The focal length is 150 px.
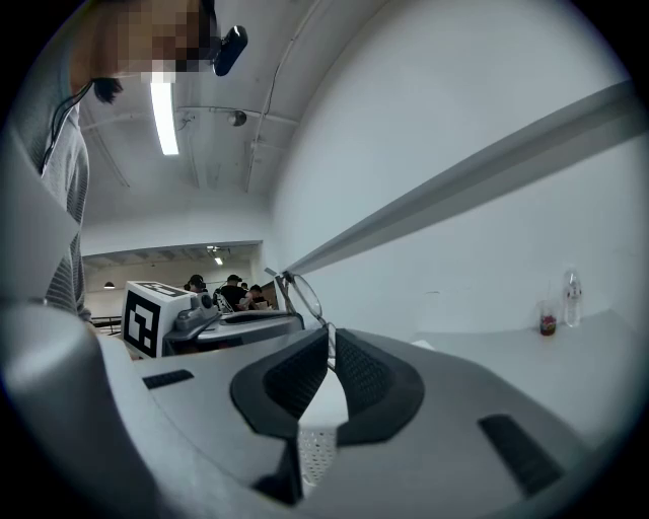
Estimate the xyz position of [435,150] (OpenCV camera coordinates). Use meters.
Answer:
(0.476, -0.465, 0.510)

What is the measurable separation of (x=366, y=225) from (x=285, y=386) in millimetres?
1103

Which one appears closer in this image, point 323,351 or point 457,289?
point 323,351

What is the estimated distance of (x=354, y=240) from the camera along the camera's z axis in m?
1.245

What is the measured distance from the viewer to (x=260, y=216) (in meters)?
3.193

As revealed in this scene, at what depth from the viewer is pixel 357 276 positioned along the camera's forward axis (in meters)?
1.251

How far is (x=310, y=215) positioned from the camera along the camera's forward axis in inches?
63.85

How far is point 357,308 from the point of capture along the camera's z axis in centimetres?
128.4

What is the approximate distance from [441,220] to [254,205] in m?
3.474

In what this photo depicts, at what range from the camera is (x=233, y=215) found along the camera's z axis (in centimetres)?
290.1

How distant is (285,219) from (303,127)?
134.7 cm

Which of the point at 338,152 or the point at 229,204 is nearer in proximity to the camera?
the point at 338,152

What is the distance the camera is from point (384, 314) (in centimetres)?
102.5

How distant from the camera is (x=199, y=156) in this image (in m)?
1.850

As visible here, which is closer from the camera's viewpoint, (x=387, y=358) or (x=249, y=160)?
(x=387, y=358)

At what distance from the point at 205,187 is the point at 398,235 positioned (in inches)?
147.16

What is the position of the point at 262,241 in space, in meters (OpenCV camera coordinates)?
(-1.412, -0.317, 3.181)
